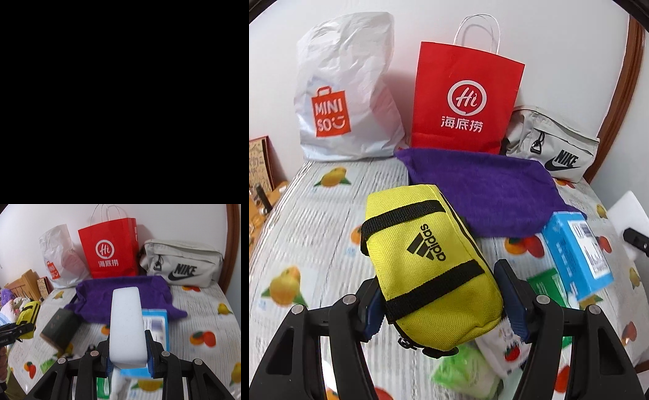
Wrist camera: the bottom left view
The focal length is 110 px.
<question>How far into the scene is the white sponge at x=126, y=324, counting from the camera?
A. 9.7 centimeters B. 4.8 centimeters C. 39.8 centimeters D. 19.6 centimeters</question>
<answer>A</answer>
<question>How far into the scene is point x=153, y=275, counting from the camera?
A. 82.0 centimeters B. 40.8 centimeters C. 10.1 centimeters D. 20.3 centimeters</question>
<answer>B</answer>
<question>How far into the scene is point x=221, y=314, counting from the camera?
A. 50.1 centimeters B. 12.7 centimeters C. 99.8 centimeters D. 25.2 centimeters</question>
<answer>D</answer>
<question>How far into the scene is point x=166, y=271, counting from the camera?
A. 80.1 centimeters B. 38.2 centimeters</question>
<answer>B</answer>
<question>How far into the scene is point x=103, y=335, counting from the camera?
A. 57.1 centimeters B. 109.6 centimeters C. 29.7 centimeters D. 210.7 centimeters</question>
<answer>C</answer>
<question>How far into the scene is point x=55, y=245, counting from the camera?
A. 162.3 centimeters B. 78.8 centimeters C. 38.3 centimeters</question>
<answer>C</answer>
